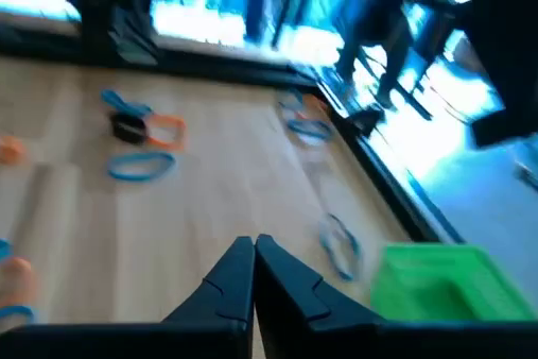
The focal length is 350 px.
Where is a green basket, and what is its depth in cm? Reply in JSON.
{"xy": [440, 281], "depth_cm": 33.3}
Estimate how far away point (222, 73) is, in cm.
56.1
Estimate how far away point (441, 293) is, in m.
0.334
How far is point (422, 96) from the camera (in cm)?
303.1
